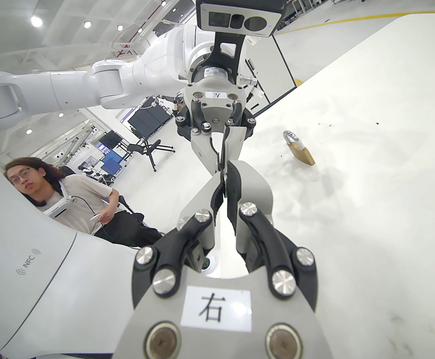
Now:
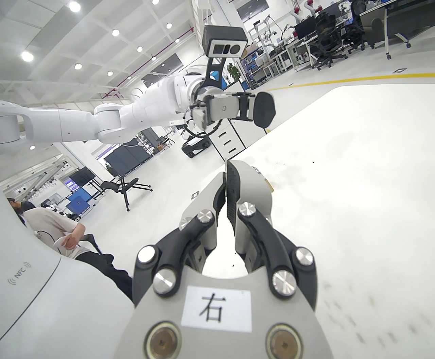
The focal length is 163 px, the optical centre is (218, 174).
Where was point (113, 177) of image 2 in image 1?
[139, 139]
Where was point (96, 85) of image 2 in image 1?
[108, 43]
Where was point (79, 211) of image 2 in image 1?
[113, 172]
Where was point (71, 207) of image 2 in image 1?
[106, 168]
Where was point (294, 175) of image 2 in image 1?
[346, 144]
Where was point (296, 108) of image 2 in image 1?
[337, 51]
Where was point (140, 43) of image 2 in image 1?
out of view
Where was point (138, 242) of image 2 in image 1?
[166, 201]
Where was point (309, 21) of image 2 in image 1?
out of view
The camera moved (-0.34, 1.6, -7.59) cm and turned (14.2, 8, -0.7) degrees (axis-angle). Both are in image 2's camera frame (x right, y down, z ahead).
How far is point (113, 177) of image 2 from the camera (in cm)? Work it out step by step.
Match in image 1: (139, 139)
Lens distortion: small
Without the rotation = (139, 139) rotated by (-14.2, -8, 0.7) degrees = (111, 178)
Disparity in x = 111 - 113 = -2 px, too small to triangulate
Depth ~ 541.2 cm
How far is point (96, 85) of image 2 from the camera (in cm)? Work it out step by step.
Match in image 1: (108, 43)
Lens distortion: too large to triangulate
Depth ~ 545.9 cm
